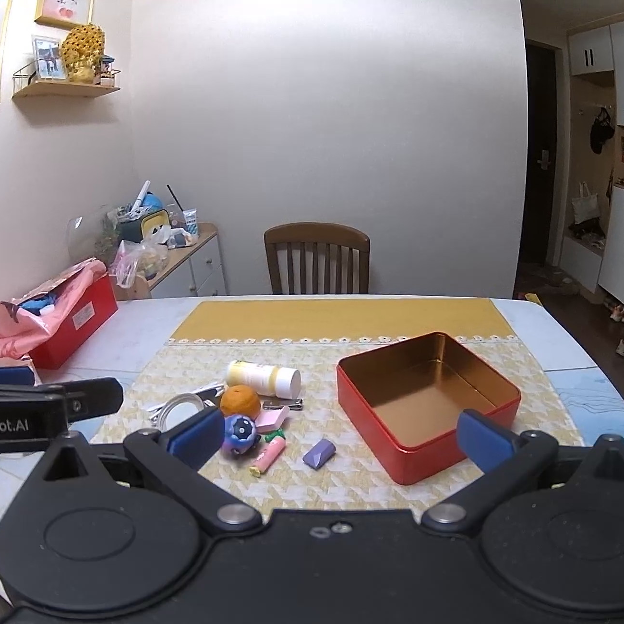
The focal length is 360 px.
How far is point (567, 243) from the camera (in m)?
2.63
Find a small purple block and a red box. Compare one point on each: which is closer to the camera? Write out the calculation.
Small purple block: pixel (325, 449), depth ~ 39.9 cm
Red box: pixel (404, 393), depth ~ 49.7 cm
Compare the depths: 39.9 < 49.7
Closer: small purple block
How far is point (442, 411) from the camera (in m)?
0.46
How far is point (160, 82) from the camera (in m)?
1.04
